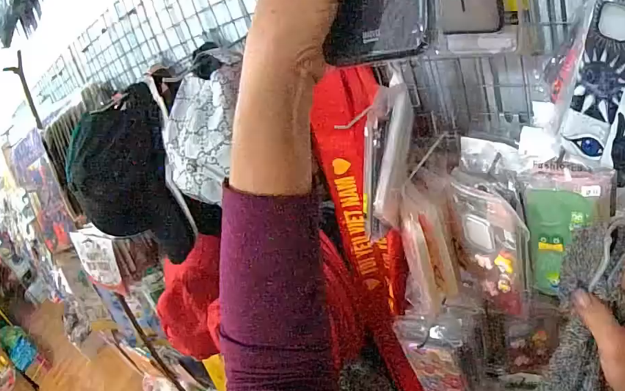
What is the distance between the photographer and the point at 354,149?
1.869 ft

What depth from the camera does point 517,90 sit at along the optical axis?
45.6 cm

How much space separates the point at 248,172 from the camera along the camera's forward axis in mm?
260

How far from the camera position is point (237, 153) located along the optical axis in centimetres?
26.1

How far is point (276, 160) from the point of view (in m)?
0.263

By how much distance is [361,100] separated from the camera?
0.534 meters

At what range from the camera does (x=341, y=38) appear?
270mm

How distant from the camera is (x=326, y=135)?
569 mm

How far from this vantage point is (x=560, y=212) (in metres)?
0.368
